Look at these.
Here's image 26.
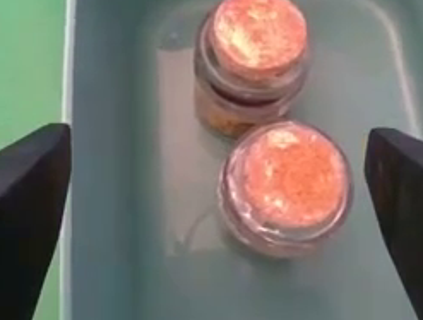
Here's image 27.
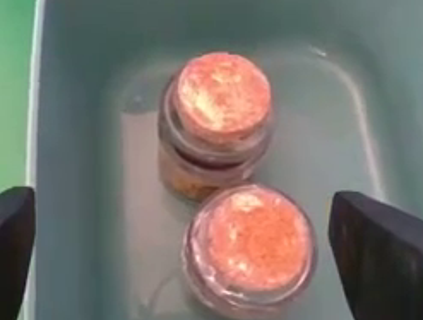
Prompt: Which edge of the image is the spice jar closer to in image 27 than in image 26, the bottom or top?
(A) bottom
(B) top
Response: A

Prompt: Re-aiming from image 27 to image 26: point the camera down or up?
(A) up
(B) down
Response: B

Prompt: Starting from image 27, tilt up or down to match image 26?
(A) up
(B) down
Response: B

